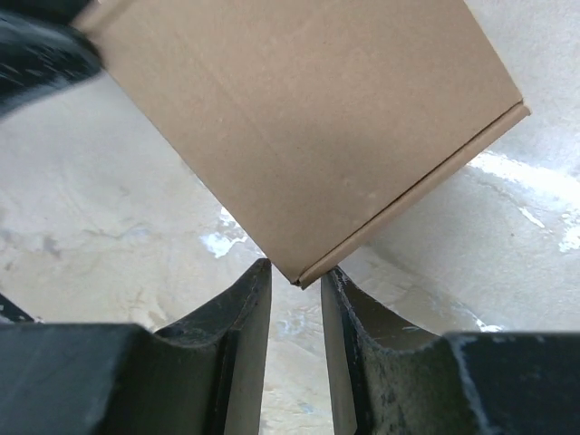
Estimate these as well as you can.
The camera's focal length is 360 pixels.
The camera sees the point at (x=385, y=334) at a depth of 7.2 centimetres.
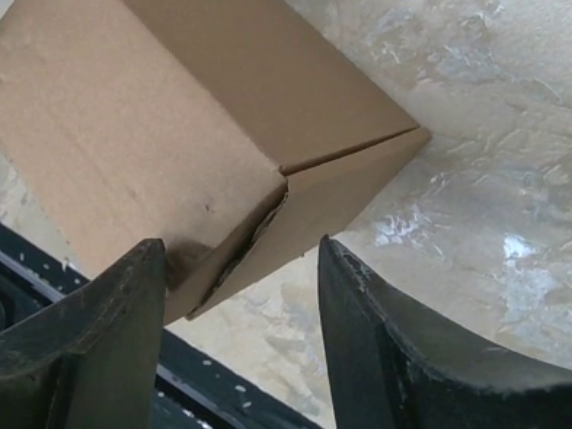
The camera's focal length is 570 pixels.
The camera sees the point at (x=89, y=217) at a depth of 15.7 centimetres.
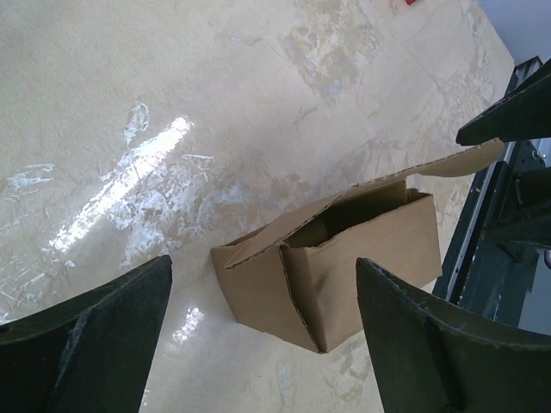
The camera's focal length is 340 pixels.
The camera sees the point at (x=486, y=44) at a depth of 52.6 centimetres.
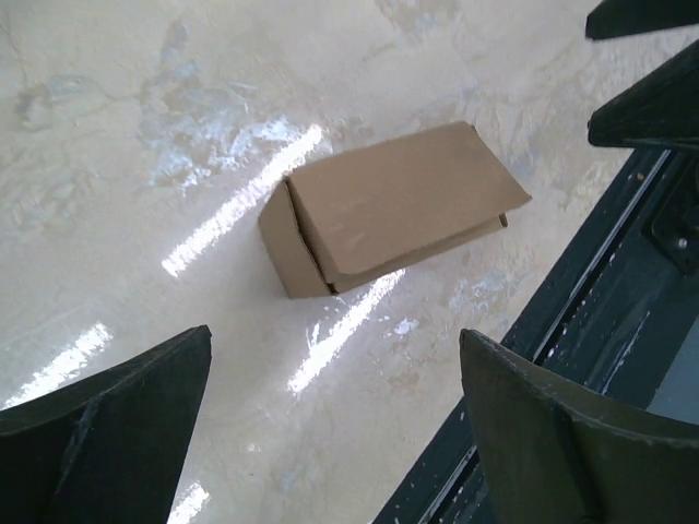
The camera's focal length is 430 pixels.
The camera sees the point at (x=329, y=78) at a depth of 32.0 centimetres.
